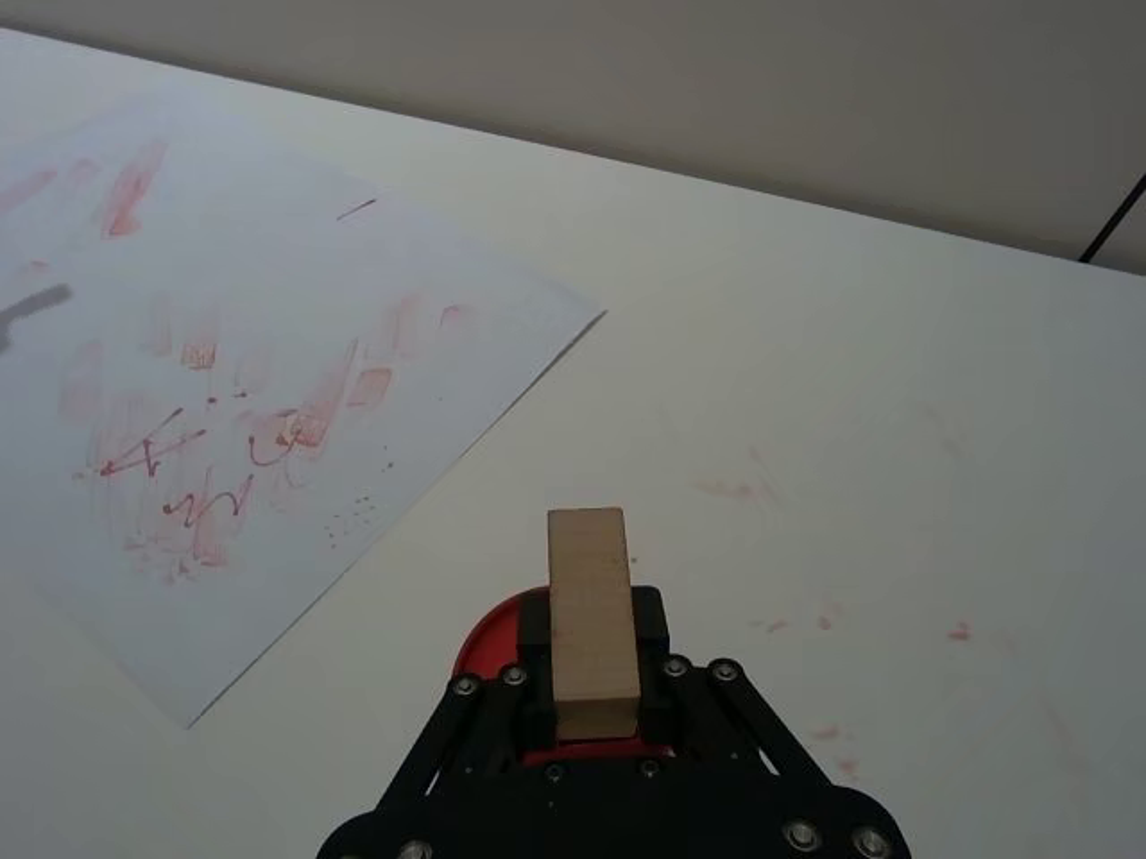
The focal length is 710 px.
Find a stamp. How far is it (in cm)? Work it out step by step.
Position in the image: (588, 618)
Opposite edges: (588, 509), (599, 740)
Size in pixels = sqrt((599 - 588)^2 + (740 - 509)^2) = 231 px
True size ≈ 5.0 cm
Depth = focal length * true size / size in pixels = 710 * 5.0 / 231 = 15.4 cm
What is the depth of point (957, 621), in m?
0.236
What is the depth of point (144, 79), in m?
0.367
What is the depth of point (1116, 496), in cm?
26.2
